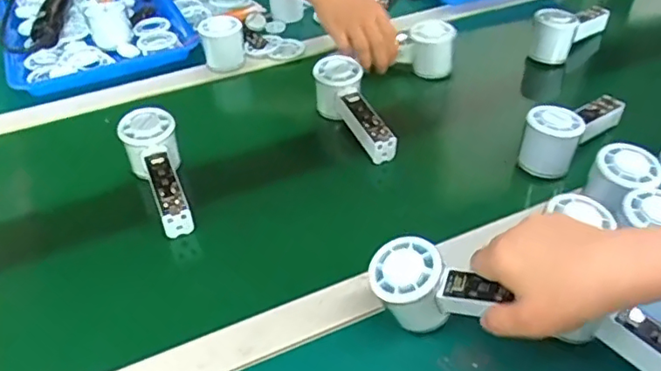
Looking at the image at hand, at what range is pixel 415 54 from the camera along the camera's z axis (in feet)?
2.53

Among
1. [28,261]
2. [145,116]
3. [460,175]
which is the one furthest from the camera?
[460,175]

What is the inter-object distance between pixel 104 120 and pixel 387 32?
372 millimetres

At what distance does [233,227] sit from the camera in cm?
67.8

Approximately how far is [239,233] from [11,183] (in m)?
0.24

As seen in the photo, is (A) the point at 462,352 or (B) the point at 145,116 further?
(B) the point at 145,116

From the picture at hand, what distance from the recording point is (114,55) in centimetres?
81.4

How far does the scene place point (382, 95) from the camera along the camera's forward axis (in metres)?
0.83

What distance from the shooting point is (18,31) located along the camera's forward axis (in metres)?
0.89

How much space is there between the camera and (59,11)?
84.8 cm

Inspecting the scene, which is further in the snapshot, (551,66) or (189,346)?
(551,66)

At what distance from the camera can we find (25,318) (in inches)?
21.20

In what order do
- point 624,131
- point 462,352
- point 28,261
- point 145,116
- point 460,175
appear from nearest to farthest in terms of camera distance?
point 462,352 → point 28,261 → point 145,116 → point 460,175 → point 624,131

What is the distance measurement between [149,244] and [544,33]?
1.887ft

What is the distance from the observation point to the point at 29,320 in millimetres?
539

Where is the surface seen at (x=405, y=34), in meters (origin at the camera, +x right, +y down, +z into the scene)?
(0.101, -0.203, 0.782)

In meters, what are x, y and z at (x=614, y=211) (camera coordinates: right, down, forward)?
(0.241, 0.022, 0.490)

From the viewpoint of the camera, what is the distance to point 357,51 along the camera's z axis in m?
0.77

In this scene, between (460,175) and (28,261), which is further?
(460,175)

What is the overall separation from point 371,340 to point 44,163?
42.0 centimetres

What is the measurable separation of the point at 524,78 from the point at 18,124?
2.217 ft

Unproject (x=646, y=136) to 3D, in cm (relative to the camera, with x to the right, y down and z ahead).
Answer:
(58.2, -9.0, 106.1)

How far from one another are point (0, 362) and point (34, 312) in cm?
4.9
